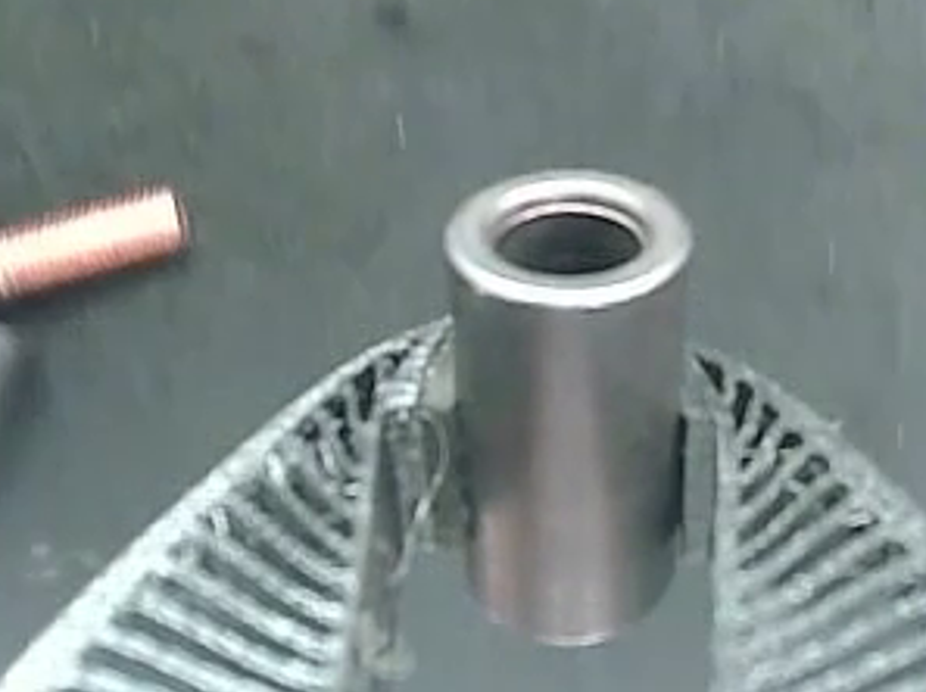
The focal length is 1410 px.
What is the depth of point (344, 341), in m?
0.240
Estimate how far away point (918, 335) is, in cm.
23.4
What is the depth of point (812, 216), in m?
0.238
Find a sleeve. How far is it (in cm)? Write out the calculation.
Location: (569, 459)
Opposite edges: (569, 169), (569, 643)
Apparent span = 643 − 169 = 474 px
Physical span ≈ 4.1 cm
Depth = focal length × physical span ÷ apparent span = 1410 × 4.1 ÷ 474 = 12.2 cm
